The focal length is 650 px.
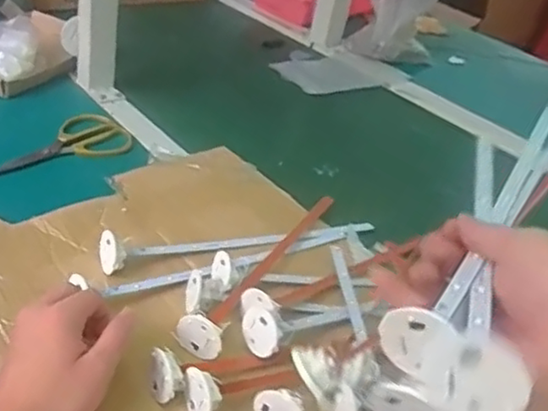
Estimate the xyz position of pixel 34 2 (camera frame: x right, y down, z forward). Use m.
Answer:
(-0.451, -0.386, 1.162)

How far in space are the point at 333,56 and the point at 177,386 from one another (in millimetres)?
794

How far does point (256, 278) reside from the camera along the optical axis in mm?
596

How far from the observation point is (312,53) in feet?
3.729

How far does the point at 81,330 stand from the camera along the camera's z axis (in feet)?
1.486

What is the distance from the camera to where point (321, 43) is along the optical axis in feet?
3.819

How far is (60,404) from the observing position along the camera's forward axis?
0.417 meters

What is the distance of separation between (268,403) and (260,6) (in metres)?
0.987

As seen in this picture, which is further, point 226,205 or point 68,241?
point 226,205

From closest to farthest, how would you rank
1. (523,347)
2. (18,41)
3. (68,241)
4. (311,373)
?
(523,347), (311,373), (68,241), (18,41)

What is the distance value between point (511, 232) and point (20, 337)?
1.038 feet

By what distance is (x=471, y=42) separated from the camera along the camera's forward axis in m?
1.329

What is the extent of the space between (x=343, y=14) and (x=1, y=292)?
2.630 feet

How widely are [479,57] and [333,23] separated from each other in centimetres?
29.3

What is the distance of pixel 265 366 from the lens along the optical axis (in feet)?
1.715

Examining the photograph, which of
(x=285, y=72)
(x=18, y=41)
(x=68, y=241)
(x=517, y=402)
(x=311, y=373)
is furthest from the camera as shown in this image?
(x=285, y=72)

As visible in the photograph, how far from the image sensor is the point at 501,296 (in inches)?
14.13

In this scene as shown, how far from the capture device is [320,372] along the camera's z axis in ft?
1.260

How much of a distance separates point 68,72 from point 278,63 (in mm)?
344

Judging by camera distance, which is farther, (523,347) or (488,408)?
(523,347)

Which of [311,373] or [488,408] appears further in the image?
[311,373]

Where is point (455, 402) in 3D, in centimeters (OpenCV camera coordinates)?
(7.2, 8.1, 29.3)

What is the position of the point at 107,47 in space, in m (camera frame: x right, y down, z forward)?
(-0.229, -0.218, 0.867)
